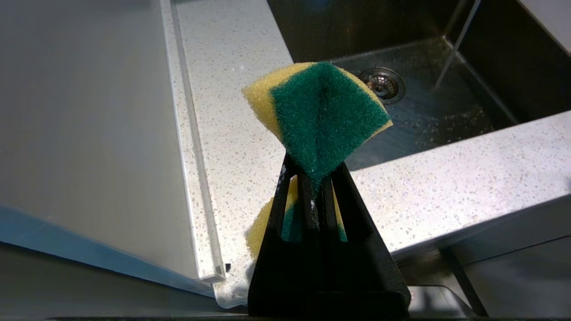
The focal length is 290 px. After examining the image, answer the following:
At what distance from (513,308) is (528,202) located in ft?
2.33

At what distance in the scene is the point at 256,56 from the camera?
1.364ft

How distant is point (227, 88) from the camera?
39.2cm

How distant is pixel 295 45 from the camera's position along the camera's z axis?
664mm

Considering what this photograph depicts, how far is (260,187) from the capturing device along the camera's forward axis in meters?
0.33

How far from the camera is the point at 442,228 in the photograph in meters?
0.31

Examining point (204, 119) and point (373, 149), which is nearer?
point (204, 119)

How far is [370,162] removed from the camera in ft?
2.00

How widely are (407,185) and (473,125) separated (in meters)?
0.45

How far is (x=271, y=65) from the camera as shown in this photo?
0.41 meters

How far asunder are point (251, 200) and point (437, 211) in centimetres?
20.5

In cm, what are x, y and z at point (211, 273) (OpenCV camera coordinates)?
(-6.9, 10.1, 26.8)

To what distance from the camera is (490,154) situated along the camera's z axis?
354 mm

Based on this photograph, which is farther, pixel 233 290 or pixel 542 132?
pixel 542 132

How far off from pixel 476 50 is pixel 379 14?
0.27m

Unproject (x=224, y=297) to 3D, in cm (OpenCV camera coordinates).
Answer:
(-6.0, 12.8, 27.8)

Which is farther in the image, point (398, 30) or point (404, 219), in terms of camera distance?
point (398, 30)

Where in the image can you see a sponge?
(319, 116)
